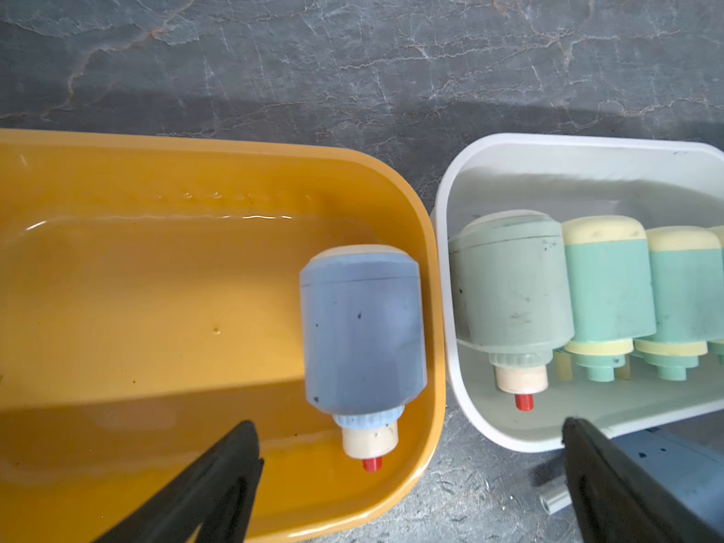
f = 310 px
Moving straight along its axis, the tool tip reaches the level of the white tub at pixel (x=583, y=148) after 14.2 centimetres.
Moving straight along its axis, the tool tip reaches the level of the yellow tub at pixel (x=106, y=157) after 7.7 centimetres.
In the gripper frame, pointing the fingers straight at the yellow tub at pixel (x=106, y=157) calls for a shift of 13.1 centimetres left and 6.7 centimetres up.
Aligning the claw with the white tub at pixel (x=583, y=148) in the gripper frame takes 11.1 centimetres right and 6.3 centimetres up.
